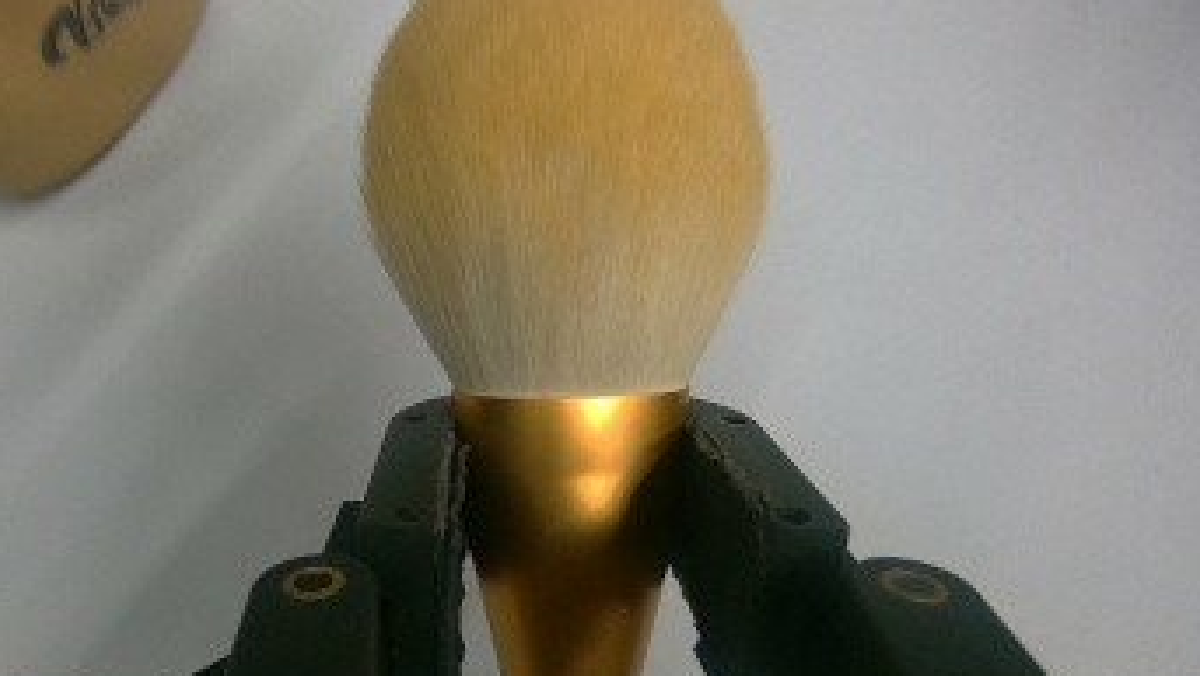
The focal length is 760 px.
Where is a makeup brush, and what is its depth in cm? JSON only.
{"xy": [565, 180], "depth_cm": 6.4}
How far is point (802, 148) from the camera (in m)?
0.183
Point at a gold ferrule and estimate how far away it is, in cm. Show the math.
Pixel: (568, 457)
Edges: (479, 571), (661, 568)
Apparent size = √((661 - 479)² + (571 - 568)²) = 182 px
Real size ≈ 2.0 cm
Distance from the camera = focal length · real size / apparent size = 760 · 2.0 / 182 = 8.4 cm
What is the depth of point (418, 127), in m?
0.069
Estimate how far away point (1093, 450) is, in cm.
17.3
